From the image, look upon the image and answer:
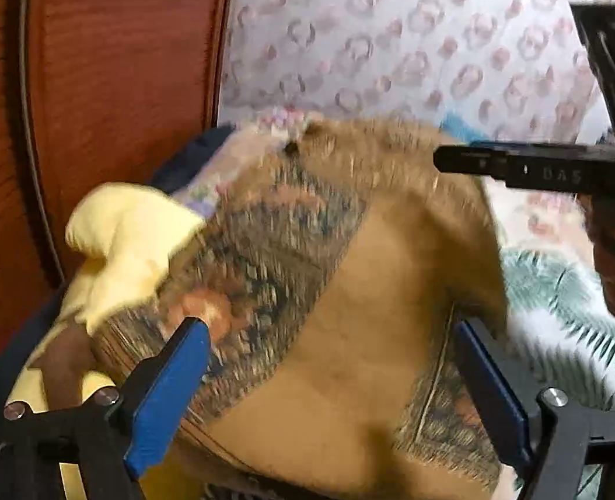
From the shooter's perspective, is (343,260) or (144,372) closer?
(144,372)

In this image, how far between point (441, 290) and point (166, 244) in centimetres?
23.8

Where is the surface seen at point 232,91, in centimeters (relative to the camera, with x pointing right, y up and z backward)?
(-44.8, 91.1, -193.3)

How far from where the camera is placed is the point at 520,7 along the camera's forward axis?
1.330 m

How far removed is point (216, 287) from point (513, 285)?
10.12 inches

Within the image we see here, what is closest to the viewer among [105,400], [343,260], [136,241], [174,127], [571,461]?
[571,461]

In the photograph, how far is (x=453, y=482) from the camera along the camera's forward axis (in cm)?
10.3

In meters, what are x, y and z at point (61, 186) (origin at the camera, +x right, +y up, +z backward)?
(-0.420, 0.100, -0.503)

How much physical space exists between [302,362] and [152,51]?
2.507 ft

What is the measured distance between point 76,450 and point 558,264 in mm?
420

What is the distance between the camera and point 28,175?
0.433 metres

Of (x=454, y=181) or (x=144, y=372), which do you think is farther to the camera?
(x=454, y=181)

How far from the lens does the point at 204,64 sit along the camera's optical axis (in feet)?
2.987

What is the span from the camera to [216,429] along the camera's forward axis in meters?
0.113

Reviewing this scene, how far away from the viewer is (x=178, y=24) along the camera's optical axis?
0.695 m

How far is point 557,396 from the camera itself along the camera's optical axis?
0.064 metres

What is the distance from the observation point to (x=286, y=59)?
5.828ft
